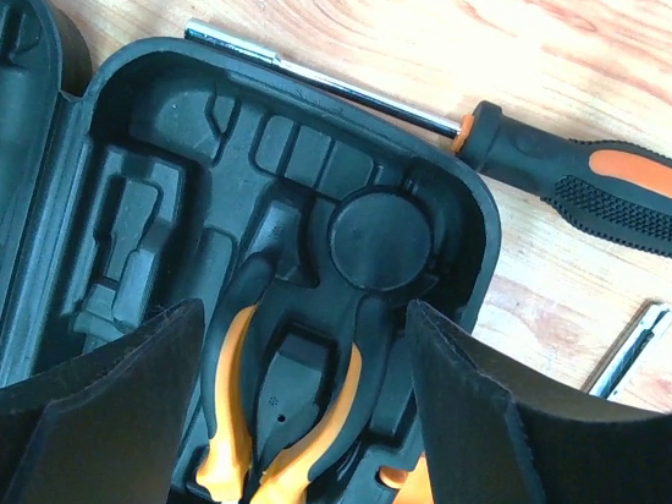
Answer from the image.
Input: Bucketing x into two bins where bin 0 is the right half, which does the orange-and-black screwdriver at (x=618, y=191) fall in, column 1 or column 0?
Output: column 0
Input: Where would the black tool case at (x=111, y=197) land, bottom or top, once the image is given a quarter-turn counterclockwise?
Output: bottom
